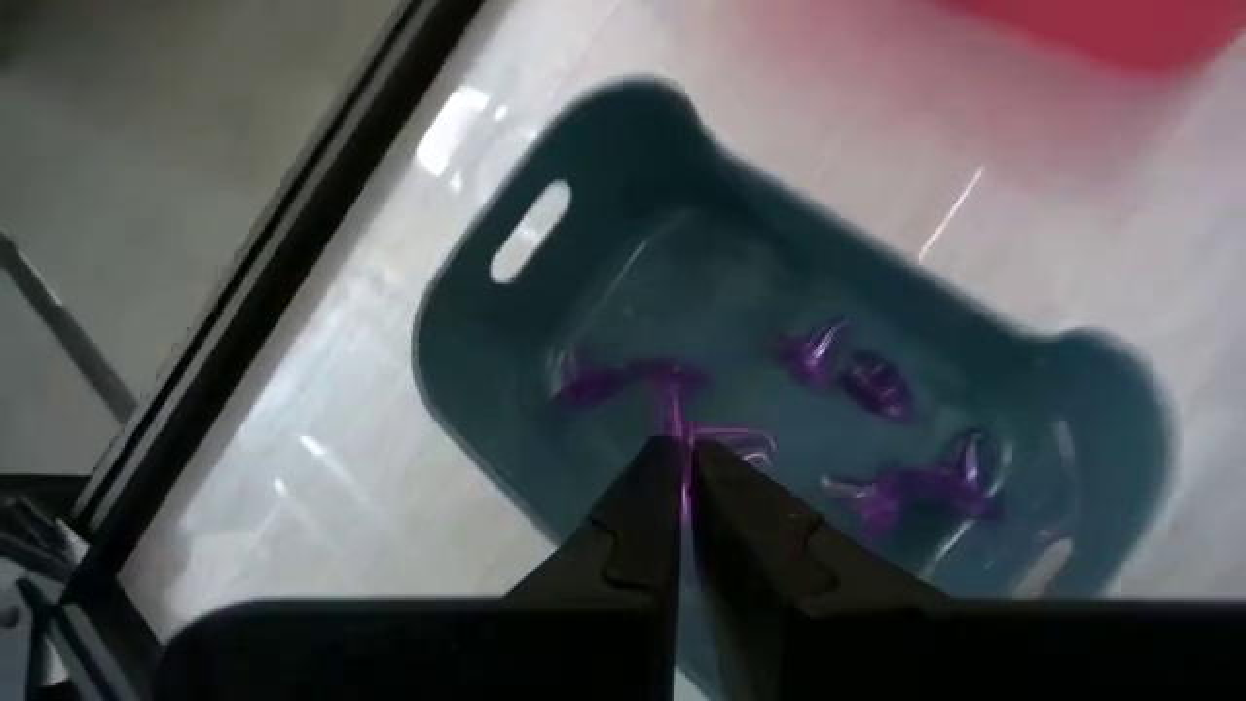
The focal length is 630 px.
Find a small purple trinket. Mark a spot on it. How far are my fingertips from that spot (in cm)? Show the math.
Where the fingertips would meet: at (687, 466), depth ≈ 11.0 cm
Small purple trinket: at (871, 380), depth ≈ 18.1 cm
Ahead = object depth − fingertip depth = 18.1 − 11.0 = 7.1 cm
Right of the fingertips ≈ 6.0 cm
Down from the fingertips ≈ -1.2 cm
Straight-line distance = √(ahead² + right² + down²) = √(7.1² + 6.0² + (-1.2)²) = 9.4 cm
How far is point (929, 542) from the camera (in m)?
0.17
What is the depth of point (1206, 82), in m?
0.17
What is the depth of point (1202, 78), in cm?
17.2
